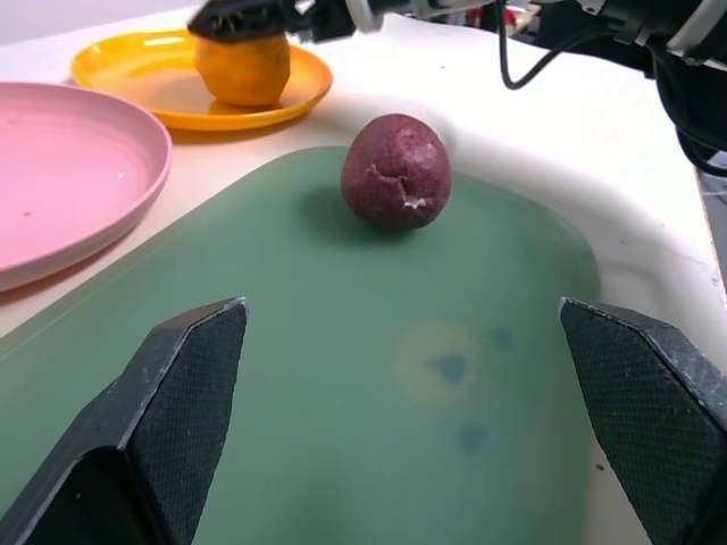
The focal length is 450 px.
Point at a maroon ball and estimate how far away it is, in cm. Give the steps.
Location: (397, 170)
Edge pixels: (381, 227), (416, 119)
Apparent size = √((416 − 381)² + (227 − 119)²) = 114 px
Physical size ≈ 5.9 cm
Depth = focal length × physical size / apparent size = 450 × 5.9 / 114 = 23.3 cm
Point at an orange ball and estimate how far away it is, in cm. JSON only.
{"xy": [243, 68], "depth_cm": 31.9}
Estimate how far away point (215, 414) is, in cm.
8.1
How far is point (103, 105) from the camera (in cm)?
29.5
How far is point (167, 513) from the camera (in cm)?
6.3
